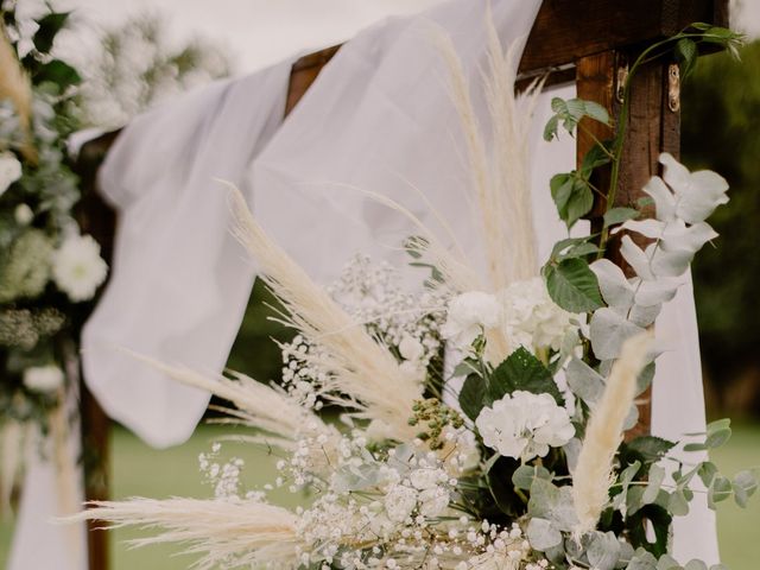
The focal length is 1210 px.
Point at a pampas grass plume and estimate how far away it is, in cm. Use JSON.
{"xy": [606, 434], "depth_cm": 144.9}
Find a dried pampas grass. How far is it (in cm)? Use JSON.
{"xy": [333, 334], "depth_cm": 179.9}
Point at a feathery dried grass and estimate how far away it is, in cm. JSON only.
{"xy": [499, 164], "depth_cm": 186.1}
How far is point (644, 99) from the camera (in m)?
1.963
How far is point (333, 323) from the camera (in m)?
1.803
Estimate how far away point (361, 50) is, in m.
2.456
